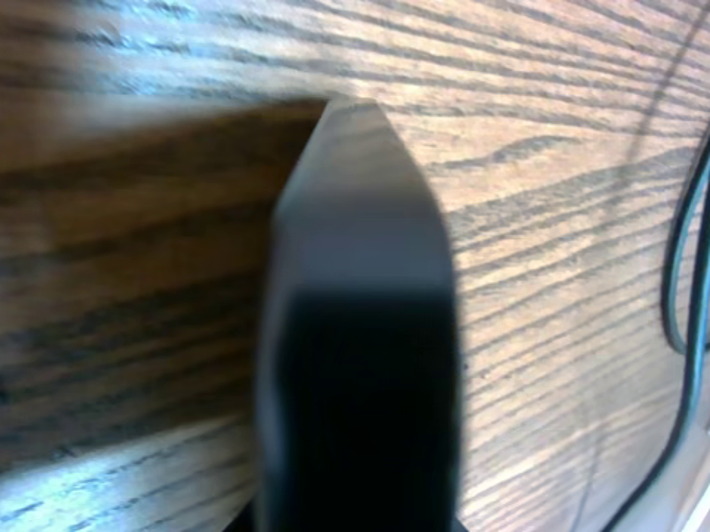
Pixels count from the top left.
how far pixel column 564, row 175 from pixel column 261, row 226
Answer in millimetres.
88
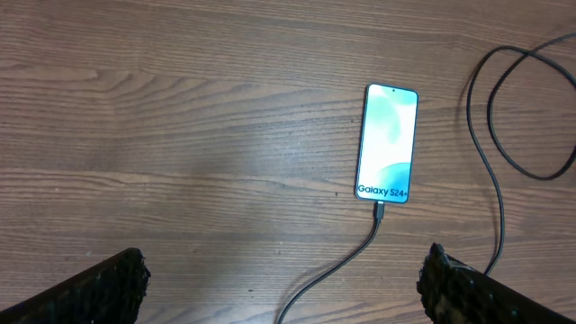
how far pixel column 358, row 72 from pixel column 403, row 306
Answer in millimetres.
329
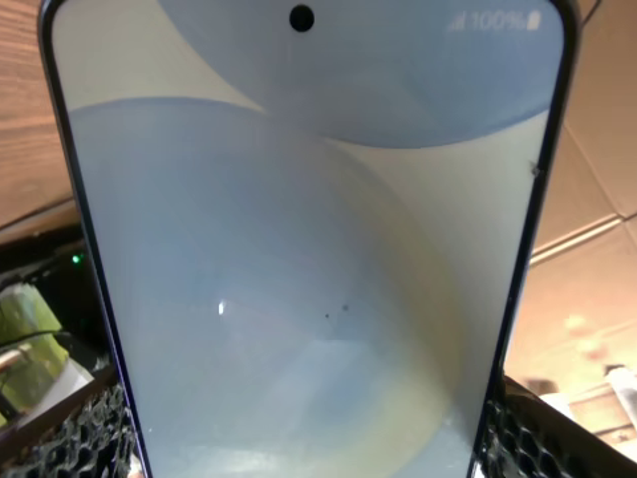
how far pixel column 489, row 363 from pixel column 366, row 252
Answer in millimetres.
33
